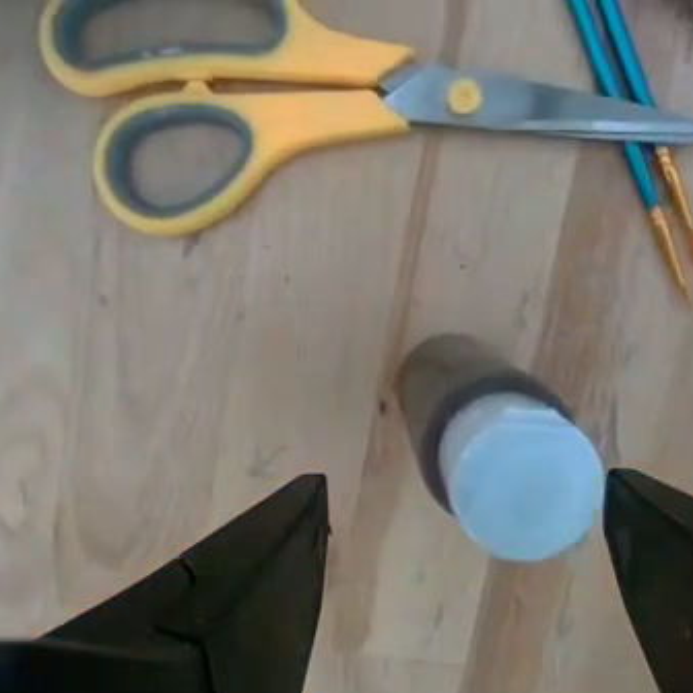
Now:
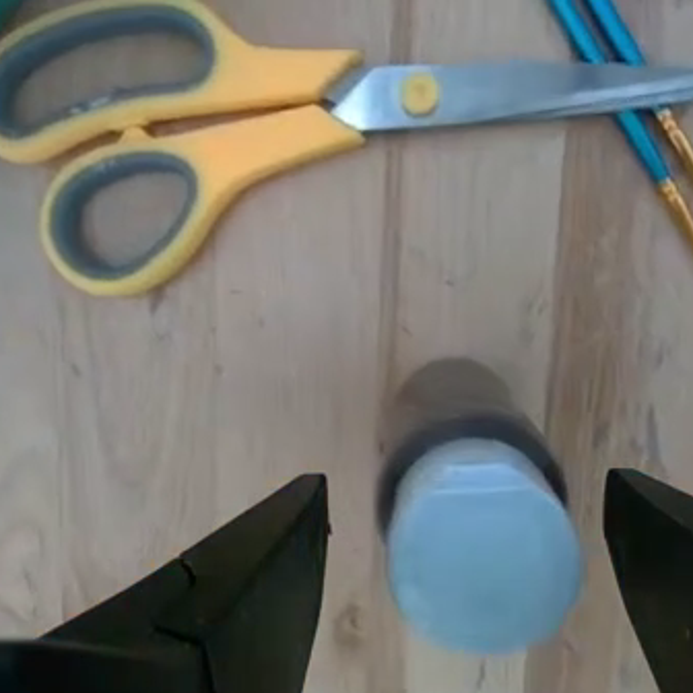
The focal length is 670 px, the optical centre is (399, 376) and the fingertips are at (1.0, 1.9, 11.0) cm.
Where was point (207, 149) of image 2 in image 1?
[266, 112]
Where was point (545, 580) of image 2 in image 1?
[576, 508]
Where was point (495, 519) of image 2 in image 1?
[542, 453]
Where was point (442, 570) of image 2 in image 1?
[495, 487]
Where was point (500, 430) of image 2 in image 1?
[532, 388]
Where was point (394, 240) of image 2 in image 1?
[420, 222]
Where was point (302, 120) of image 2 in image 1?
[356, 102]
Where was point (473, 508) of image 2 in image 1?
[525, 441]
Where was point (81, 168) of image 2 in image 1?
[143, 109]
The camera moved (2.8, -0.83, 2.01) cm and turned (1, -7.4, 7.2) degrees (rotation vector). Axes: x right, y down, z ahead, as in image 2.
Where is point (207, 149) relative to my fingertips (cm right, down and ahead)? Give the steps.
Match in image 1: (266, 112)
Lens distortion: small
Without the rotation = (266, 112) rotated by (-1, 7.4, -7.2) degrees = (324, 143)
Disparity in x = 324 - 207 = 117 px
Pixels from centre = 324 - 399 = -75 px
Depth = (focal length · move right - pixels from centre · move ahead) / disparity = (670 · 2.8 - (-75) · 2.01) / 117 = (1876 - (-150.75)) / 117 = 2026.75 / 117 = 17.3 cm
Right of the camera = (x - centre x) · depth / focal length = (207 - 399) · 17.3 / 670 = -5.0 cm
Down from the camera = (y - centre y) · depth / focal length = (149 - 376) · 17.3 / 670 = -5.9 cm
From the fingertips = (right, down, depth) - fingertips = (-5.0, -5.9, 17.3) - (1.0, 1.9, 11.0) = (-6.0, -7.8, 6.3) cm
Between the fingers? no
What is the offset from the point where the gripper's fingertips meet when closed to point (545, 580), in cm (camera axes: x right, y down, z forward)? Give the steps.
Match in image 1: (576, 508)
Lens distortion: small
Without the rotation = (576, 508) rotated by (-1, 7.4, -7.2) degrees = (690, 497)
Disparity in x = 690 - 545 = 145 px
Pixels from centre = 690 - 399 = 291 px
Depth = (focal length · move right - pixels from centre · move ahead) / disparity = (670 · 2.8 - 291 · 2.01) / 145 = (1876 - 584.91) / 145 = 1291.09 / 145 = 8.9 cm
Right of the camera = (x - centre x) · depth / focal length = (545 - 399) · 8.9 / 670 = 1.9 cm
Down from the camera = (y - centre y) · depth / focal length = (580 - 376) · 8.9 / 670 = 2.7 cm
From the fingertips = (right, down, depth) - fingertips = (1.9, 2.7, 8.9) - (1.0, 1.9, 11.0) = (0.9, 0.8, -2.1) cm
Between the fingers? yes
